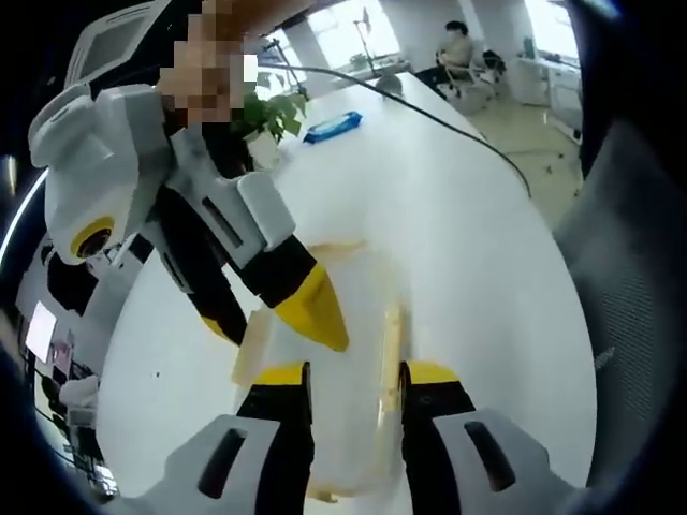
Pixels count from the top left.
Depth estimate for the surface at (377,102), please. -> about 72 centimetres
Depth estimate for the surface at (452,260), please. -> about 22 centimetres
Depth estimate for the surface at (523,201), please. -> about 23 centimetres
Depth estimate for the surface at (440,410), please. -> about 7 centimetres
